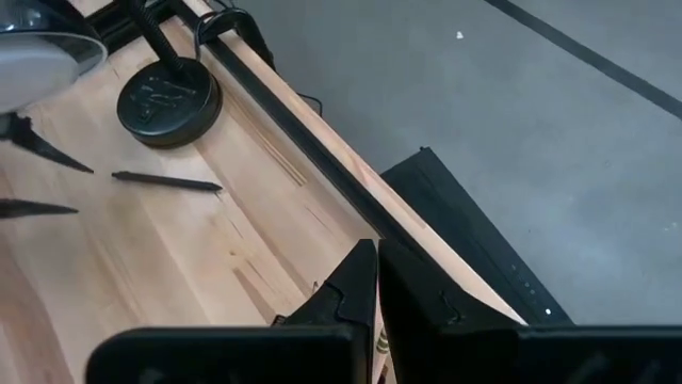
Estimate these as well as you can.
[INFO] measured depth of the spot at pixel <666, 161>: 125 cm
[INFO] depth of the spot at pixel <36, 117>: 49 cm
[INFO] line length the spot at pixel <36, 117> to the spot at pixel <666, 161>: 178 cm
